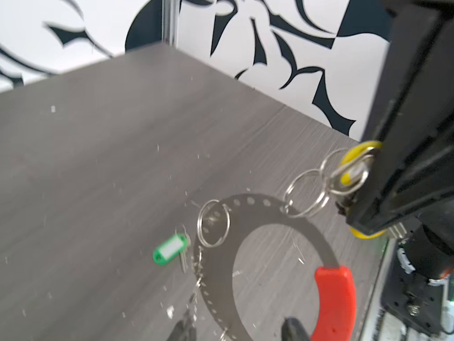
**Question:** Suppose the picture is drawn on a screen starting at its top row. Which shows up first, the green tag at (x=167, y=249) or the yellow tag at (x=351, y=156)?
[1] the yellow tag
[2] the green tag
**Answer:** [1]

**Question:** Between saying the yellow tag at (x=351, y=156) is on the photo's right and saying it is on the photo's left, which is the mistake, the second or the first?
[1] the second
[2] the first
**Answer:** [1]

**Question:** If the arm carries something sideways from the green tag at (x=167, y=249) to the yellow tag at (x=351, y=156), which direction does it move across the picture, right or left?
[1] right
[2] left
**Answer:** [1]

